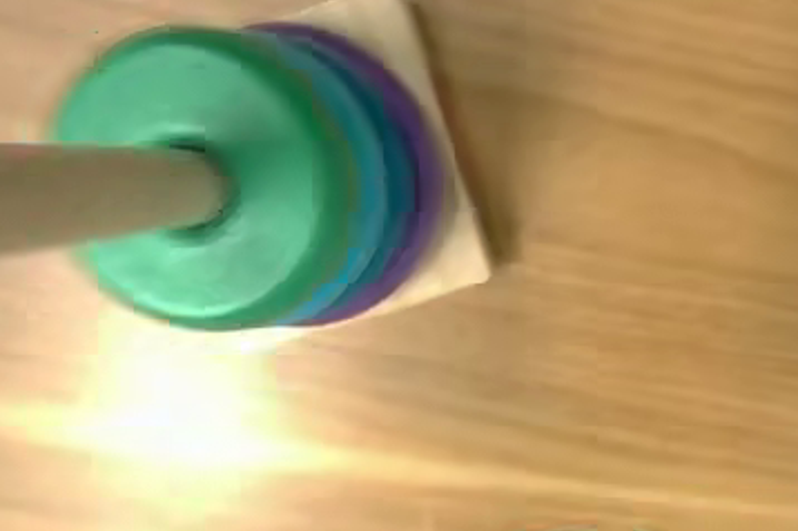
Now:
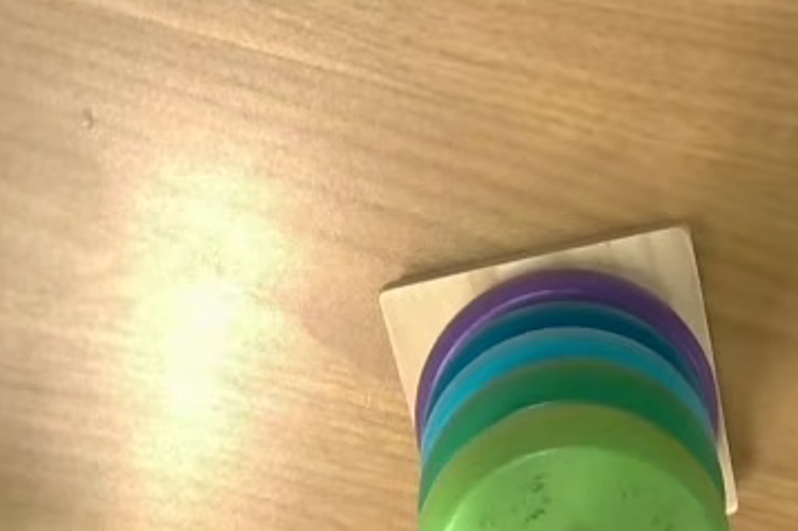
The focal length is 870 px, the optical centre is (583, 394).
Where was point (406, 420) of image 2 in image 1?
hidden
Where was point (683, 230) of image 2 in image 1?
out of view
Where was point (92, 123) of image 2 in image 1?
out of view
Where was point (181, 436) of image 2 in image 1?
out of view
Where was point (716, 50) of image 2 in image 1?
out of view
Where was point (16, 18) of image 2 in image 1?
out of view
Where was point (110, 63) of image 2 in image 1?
out of view
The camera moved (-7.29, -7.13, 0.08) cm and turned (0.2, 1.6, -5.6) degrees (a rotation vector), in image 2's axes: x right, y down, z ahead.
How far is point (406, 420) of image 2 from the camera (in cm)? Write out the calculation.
In image 1: hidden, so can't triangulate
Depth ≈ 25.6 cm
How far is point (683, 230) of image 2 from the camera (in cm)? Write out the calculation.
In image 1: out of view, so can't triangulate
Depth ≈ 22.7 cm
